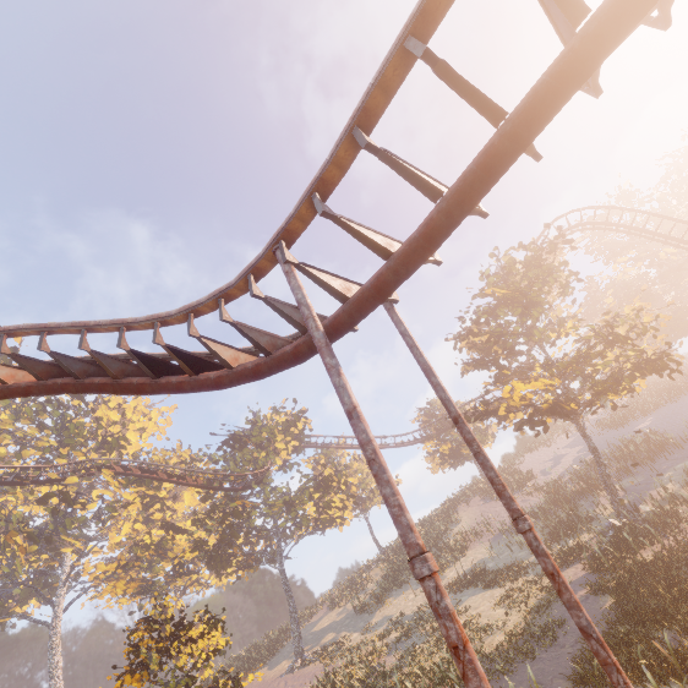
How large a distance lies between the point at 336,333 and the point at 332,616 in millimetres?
41126

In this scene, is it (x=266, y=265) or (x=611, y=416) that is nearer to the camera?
(x=266, y=265)

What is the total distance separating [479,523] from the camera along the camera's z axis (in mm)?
37643

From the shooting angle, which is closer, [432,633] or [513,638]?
[513,638]

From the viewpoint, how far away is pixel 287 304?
575 centimetres

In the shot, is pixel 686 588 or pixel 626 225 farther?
pixel 626 225

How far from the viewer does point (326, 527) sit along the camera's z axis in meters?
35.8

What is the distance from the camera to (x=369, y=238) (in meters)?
4.74

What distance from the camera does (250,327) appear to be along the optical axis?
6111mm

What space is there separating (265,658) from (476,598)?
74.0 feet

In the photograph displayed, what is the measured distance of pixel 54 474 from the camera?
30152 mm

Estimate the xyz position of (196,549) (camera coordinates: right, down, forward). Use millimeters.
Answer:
(-12460, 17206, 32498)

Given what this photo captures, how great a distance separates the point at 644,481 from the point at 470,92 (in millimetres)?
30517

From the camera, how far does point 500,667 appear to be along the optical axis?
14090 mm

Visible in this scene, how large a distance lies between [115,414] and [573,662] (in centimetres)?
4357

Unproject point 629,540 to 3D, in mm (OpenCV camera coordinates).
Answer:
(12701, 8753, 17840)

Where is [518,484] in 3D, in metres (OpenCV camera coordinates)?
(17.99, 14.51, 41.15)

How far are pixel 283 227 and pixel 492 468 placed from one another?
4009mm

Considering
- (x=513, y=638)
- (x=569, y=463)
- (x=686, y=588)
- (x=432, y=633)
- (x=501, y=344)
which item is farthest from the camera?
(x=569, y=463)

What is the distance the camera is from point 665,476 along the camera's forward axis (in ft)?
80.7

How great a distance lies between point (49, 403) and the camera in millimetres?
36674

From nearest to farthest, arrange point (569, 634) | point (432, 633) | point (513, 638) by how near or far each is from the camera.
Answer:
point (569, 634), point (513, 638), point (432, 633)

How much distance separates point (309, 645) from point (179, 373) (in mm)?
34696
